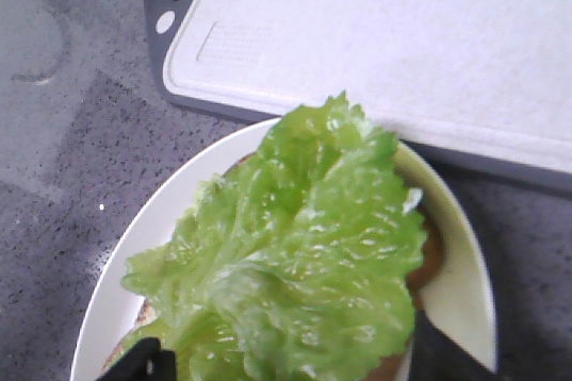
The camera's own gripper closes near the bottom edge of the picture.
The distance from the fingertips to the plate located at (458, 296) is 64 mm.
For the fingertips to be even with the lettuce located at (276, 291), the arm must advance 37 mm.
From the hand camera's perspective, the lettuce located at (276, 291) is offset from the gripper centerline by 1 mm up.
